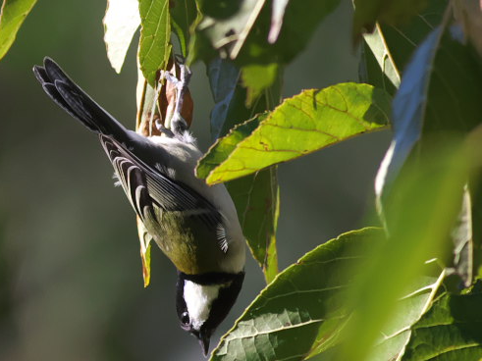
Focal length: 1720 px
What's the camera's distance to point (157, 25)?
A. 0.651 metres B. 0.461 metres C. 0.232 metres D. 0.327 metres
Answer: B. 0.461 metres
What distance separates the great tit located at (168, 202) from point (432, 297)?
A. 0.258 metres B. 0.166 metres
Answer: A. 0.258 metres
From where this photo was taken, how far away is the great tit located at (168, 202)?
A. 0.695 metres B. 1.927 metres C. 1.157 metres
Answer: A. 0.695 metres
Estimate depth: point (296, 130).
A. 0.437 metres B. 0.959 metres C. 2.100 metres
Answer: A. 0.437 metres
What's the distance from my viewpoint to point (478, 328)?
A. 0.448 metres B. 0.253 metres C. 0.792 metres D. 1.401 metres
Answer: A. 0.448 metres
